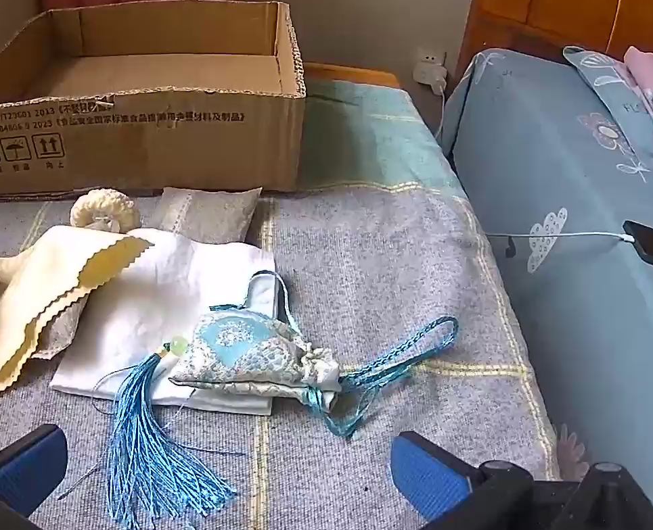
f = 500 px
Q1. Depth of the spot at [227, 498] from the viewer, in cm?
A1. Close to 19cm.

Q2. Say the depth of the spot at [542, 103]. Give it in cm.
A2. I'd say 87cm.

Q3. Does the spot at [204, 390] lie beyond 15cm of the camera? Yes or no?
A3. yes

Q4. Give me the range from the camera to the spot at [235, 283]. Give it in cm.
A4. Looks like 26cm.

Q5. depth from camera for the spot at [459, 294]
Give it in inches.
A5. The depth is 11in.

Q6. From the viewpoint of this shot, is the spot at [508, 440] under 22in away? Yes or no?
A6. yes

